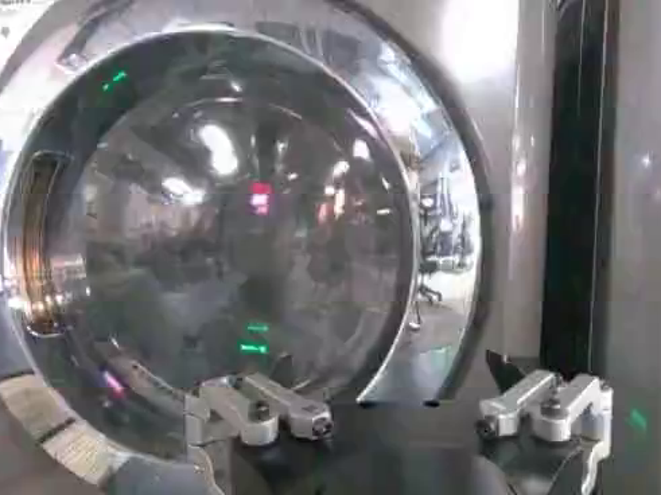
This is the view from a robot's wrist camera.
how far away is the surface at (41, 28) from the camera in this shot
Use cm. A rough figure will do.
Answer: The surface at (41, 28) sits about 56 cm away.
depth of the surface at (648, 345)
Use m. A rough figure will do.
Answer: About 0.40 m.
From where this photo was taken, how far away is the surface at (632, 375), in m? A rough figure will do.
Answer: Somewhere near 0.41 m.
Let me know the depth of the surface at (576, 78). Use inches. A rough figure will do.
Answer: It's 18 in away.
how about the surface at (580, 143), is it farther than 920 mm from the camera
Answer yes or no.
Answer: no
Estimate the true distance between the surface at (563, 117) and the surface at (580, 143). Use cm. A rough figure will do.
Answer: The distance is about 4 cm.
